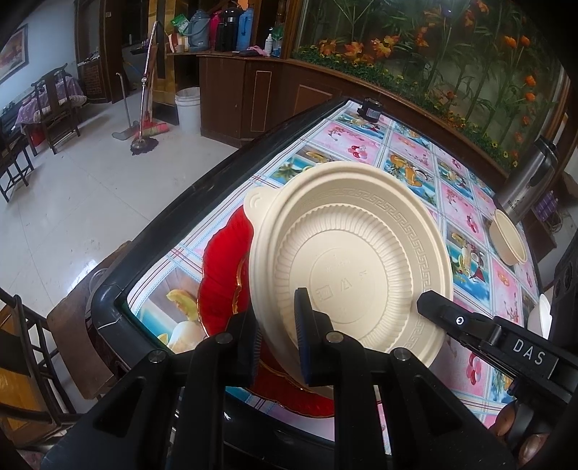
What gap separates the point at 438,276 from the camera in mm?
132

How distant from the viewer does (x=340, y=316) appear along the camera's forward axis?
0.141 meters

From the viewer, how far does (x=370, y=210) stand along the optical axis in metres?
0.157

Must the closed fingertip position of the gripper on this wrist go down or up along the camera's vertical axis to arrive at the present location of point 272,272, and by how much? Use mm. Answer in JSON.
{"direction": "up", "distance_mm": 19}

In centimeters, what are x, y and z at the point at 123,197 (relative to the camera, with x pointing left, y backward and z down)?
(101.2, -119.3, -26.0)

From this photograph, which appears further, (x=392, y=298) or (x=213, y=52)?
(x=213, y=52)

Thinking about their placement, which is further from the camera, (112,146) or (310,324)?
(112,146)

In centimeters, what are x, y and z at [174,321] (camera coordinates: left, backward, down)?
(9.0, -16.8, 7.3)

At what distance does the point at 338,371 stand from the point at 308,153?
0.349 m

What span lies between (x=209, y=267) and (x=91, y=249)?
4.218 feet

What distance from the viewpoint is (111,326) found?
0.481 feet

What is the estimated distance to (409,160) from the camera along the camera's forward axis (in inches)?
16.48

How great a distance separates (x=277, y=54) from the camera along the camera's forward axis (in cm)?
109.6

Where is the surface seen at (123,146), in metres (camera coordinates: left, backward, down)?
(1.385, -1.517, -0.805)

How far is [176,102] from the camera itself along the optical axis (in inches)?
58.82

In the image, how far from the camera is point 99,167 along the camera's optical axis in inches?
52.71

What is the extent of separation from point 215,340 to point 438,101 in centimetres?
152.6

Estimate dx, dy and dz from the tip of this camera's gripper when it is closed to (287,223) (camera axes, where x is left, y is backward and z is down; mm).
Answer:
(-5, 10, -42)

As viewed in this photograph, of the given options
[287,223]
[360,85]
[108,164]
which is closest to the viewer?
[287,223]

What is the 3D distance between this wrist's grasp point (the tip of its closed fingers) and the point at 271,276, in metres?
0.036

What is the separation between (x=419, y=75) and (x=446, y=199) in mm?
1107

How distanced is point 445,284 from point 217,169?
1.017 feet

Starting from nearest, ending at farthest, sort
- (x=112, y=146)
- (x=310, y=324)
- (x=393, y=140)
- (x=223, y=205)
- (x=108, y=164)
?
(x=310, y=324)
(x=223, y=205)
(x=393, y=140)
(x=108, y=164)
(x=112, y=146)

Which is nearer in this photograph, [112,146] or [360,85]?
[360,85]

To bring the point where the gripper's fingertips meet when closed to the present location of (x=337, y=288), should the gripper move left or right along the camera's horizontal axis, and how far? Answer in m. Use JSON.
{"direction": "right", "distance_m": 0.041}

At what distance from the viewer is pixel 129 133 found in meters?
1.625

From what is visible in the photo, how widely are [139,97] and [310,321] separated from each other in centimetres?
361.7
